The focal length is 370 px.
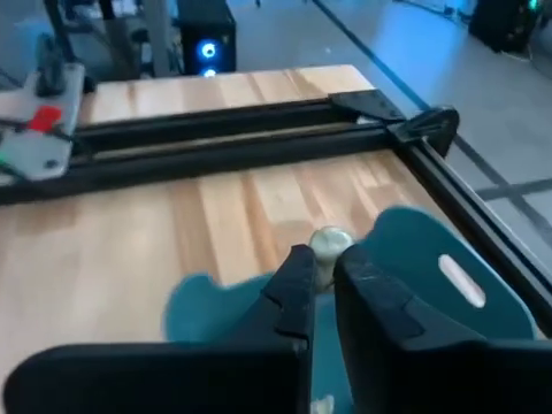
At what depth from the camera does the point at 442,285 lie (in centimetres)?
21.2

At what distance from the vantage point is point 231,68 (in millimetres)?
1796

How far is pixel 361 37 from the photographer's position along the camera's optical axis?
2.923 m

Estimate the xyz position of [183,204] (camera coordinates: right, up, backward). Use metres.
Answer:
(-0.073, 0.002, -0.301)

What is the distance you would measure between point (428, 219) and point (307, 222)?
0.326ft

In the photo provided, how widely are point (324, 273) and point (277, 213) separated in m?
0.190

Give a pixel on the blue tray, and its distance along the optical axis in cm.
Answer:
(437, 286), 21.5 cm

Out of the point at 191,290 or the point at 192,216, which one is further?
the point at 192,216

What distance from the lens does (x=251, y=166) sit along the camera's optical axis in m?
0.334

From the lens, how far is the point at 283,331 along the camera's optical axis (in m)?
0.062

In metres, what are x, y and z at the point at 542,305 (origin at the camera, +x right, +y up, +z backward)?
(0.170, -0.063, -0.228)

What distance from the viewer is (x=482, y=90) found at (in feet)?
7.586

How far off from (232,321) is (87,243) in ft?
0.429

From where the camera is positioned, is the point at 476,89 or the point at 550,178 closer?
the point at 550,178

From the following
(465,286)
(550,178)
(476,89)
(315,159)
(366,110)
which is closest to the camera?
(465,286)

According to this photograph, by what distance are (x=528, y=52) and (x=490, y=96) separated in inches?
37.01

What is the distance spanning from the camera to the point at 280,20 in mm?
3146

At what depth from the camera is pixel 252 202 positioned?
0.303 metres
